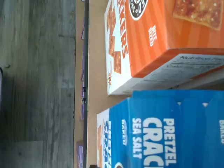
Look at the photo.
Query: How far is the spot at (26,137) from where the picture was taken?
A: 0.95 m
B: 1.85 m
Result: A: 0.95 m
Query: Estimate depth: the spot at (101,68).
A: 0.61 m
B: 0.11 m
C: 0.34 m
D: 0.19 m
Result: C: 0.34 m
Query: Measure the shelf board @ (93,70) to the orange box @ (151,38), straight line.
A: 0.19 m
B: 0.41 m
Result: A: 0.19 m
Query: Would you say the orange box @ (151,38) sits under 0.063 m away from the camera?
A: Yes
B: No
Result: B: No
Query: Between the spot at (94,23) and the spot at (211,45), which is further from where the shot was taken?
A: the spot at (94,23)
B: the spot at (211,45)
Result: A: the spot at (94,23)
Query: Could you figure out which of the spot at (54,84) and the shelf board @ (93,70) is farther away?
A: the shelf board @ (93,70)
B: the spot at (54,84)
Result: B: the spot at (54,84)
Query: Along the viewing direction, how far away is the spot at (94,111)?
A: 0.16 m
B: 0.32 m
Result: B: 0.32 m
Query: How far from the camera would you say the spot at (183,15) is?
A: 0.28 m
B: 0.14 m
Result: B: 0.14 m
